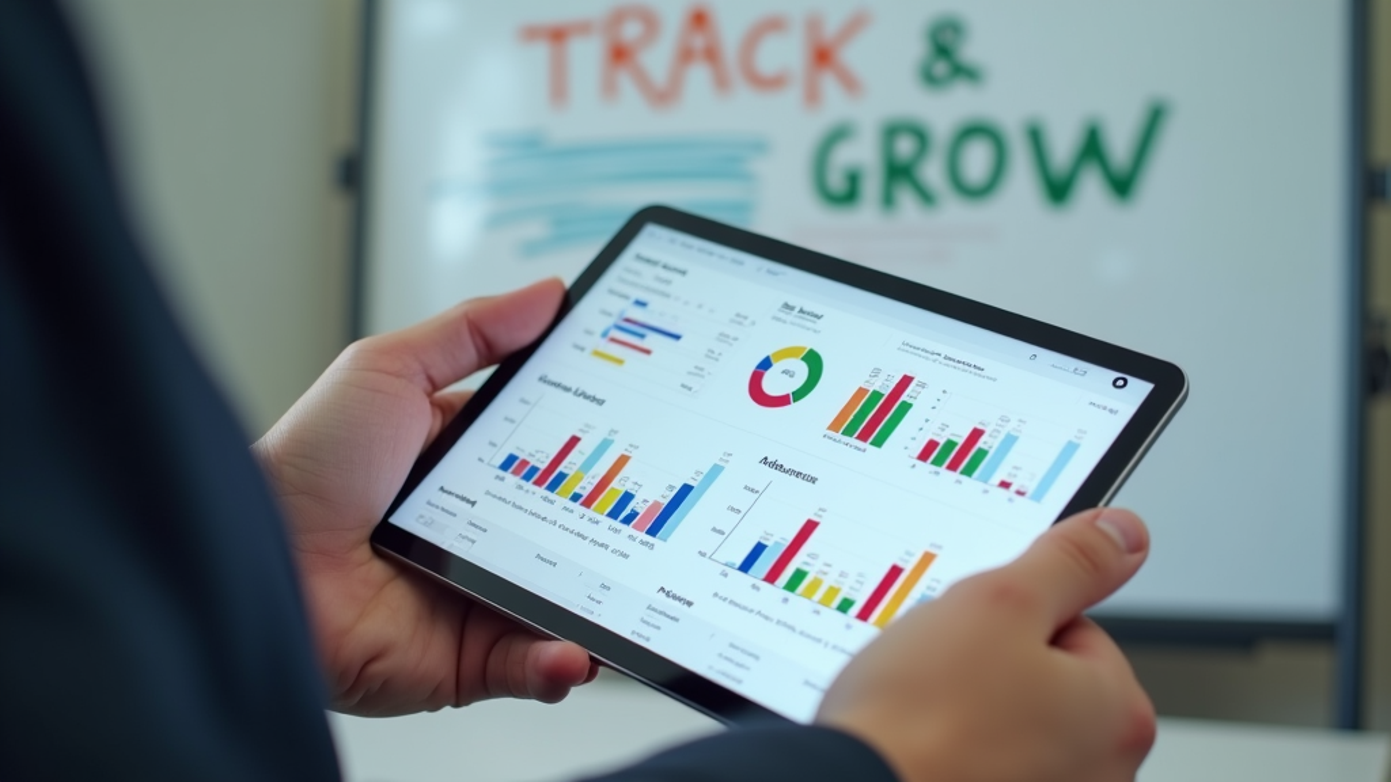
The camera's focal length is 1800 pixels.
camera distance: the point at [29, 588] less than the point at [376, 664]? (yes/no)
Yes.
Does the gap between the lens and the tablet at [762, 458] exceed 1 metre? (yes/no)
No.
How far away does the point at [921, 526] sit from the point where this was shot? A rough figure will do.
About 0.56 metres.
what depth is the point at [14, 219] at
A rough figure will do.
About 0.34 metres.
